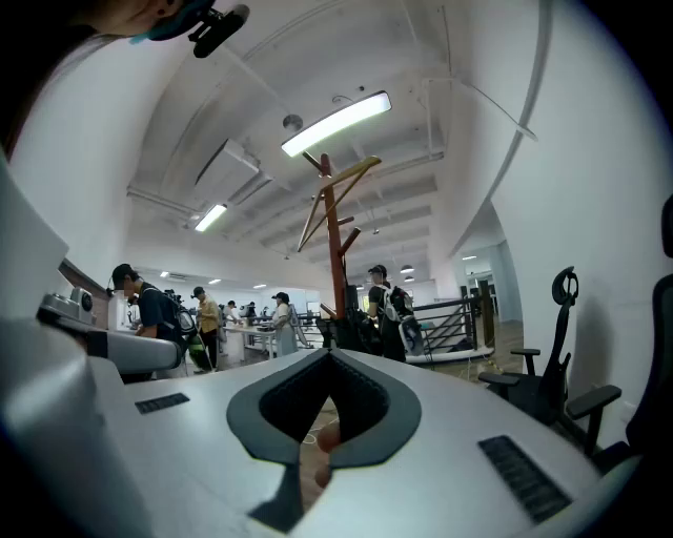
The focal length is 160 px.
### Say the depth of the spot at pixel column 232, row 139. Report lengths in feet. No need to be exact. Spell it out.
five feet

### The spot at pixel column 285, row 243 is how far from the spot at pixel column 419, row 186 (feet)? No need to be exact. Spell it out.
thirteen feet

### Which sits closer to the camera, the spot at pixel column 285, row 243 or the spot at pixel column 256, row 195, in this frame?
the spot at pixel column 256, row 195

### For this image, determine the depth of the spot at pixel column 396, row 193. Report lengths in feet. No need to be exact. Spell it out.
eleven feet

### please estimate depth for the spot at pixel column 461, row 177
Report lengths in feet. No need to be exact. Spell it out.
six feet

